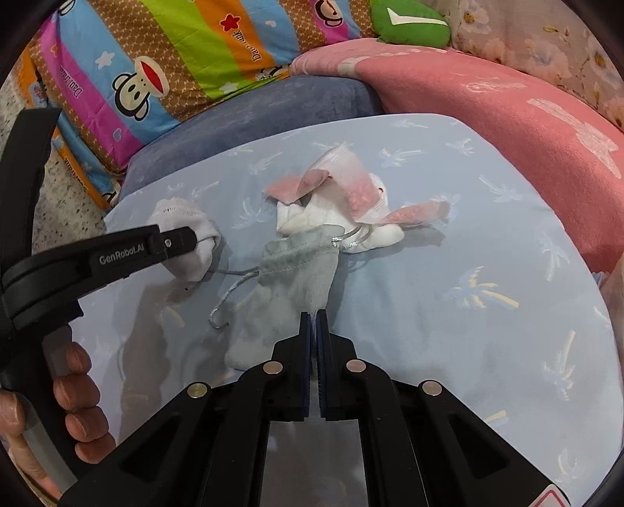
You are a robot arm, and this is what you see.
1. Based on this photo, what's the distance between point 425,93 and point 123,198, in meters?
0.682 meters.
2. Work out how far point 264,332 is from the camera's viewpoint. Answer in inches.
5.9 inches.
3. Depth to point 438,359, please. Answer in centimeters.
11.9 centimeters.
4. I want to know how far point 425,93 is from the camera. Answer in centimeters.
35.0 centimeters.
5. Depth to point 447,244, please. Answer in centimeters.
16.2 centimeters.
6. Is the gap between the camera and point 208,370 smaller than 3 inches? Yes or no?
No.
